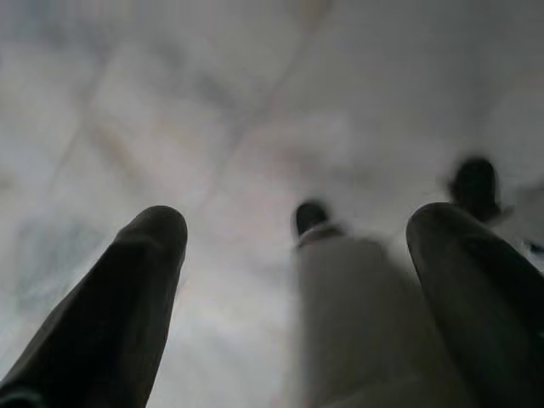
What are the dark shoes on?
The dark shoes are on the pale floor.
Depth reading at the spot at pixel x=83, y=101 in cm? Round it.
62
So how far away from us is the blurred pale marble floor located at x=170, y=110 in this picture in cm? Round it.
60
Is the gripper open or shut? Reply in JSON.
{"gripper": "open"}
How far are the blurred pale marble floor located at x=170, y=110 and the spot at pixel x=176, y=70 from each other in cm? Round it.
7
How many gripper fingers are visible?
Two fingers
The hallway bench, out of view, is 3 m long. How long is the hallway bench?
The hallway bench is 3 m long.
